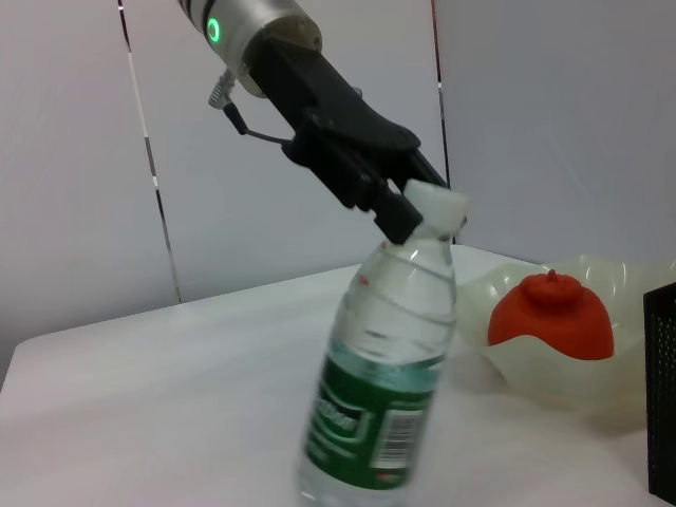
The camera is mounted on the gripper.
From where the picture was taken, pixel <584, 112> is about 662 mm away.
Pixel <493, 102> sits 798 mm from the camera.
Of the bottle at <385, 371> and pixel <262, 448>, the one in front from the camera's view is the bottle at <385, 371>.
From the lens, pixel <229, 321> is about 730 mm away.
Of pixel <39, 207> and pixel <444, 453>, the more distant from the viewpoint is pixel <39, 207>.
